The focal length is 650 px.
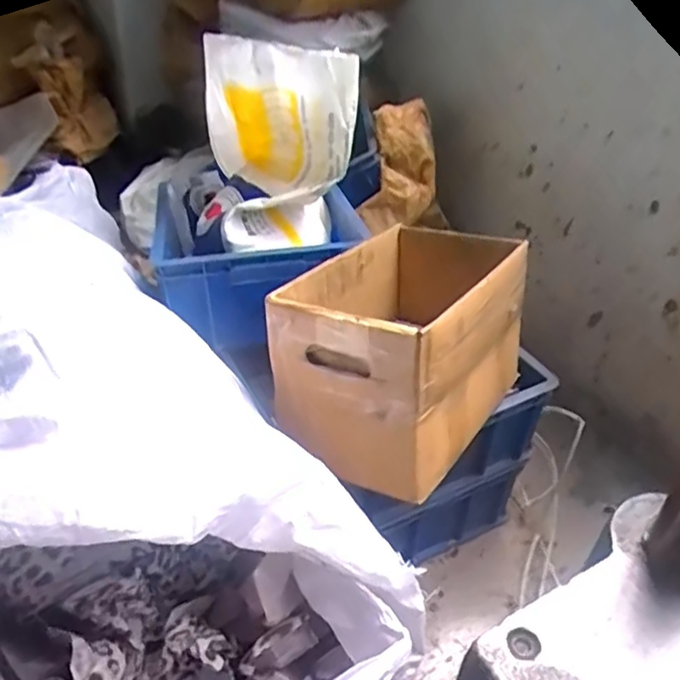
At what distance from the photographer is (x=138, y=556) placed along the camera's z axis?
0.573m

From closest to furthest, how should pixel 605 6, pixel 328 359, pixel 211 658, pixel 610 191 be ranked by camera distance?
pixel 211 658 < pixel 328 359 < pixel 605 6 < pixel 610 191

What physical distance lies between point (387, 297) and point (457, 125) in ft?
2.012

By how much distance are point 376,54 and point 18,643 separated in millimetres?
1283

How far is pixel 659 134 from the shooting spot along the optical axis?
39.78 inches

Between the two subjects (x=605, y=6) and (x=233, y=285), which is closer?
(x=233, y=285)

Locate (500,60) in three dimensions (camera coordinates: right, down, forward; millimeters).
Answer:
(307, -533, 1234)

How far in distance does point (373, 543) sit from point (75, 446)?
277 mm

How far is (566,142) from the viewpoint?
115.4 centimetres

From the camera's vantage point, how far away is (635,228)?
3.600 feet

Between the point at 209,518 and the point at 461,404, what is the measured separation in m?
0.318

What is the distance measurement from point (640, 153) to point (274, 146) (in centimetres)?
58.9

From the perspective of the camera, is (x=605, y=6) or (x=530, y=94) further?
(x=530, y=94)

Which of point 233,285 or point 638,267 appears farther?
point 638,267

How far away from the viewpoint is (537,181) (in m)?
1.234

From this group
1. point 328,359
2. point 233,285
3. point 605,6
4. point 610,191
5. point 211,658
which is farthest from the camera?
point 610,191

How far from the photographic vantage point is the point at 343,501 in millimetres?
587

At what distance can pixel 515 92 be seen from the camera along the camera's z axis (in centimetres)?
121.5

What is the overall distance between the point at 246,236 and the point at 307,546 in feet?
1.606

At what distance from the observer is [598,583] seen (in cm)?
47.1

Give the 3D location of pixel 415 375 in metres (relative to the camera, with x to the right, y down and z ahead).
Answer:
(0.071, 0.033, 0.603)

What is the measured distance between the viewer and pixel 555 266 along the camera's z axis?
1.273 m

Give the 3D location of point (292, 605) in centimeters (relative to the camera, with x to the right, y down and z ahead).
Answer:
(-4.4, 25.1, 61.1)
